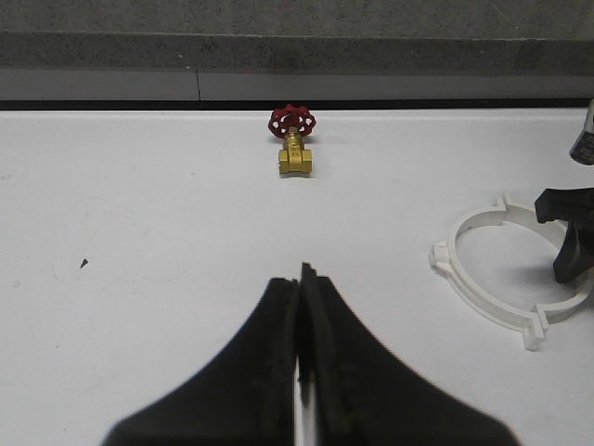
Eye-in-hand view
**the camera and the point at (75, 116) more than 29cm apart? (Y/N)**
Y.

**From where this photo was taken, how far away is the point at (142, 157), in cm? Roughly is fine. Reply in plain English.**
Its depth is about 49cm.

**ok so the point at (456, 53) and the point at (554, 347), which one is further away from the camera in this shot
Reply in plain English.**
I'd go with the point at (456, 53).

